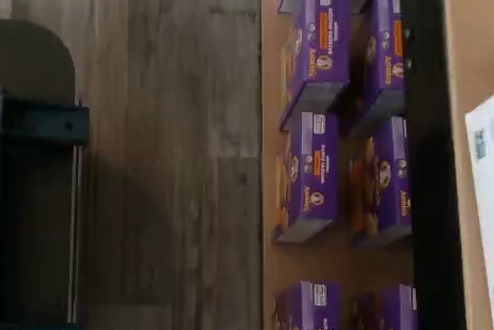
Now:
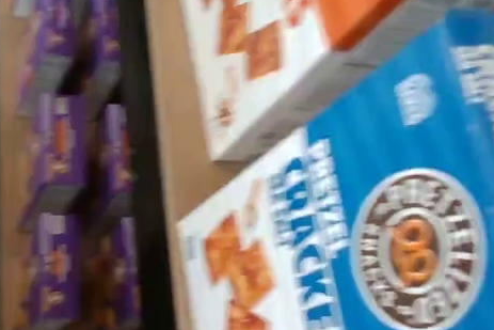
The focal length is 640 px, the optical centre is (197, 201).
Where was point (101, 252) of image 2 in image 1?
[364, 155]
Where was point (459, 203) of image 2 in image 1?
out of view
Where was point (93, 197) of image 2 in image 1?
[356, 95]
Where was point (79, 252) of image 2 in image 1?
[338, 155]
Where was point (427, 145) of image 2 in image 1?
out of view
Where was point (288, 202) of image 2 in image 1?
out of view
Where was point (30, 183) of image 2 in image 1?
[291, 81]
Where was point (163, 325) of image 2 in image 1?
[442, 232]
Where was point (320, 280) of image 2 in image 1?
out of view
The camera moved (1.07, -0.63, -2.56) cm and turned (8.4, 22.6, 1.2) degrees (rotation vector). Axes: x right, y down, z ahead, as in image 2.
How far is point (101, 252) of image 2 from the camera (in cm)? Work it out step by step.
Same point in image 1: (364, 155)
Lens distortion: small
With the camera's turn undone = (364, 155) rotated by (-8.4, -22.6, -1.2) degrees = (107, 249)
Shift in x = 107 − 101 = 6 px, too small to triangulate
Depth by eye ≈ 97.2 cm
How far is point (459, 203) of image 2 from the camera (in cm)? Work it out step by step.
Same point in image 1: out of view, so can't triangulate
Depth by eye ≈ 21.0 cm
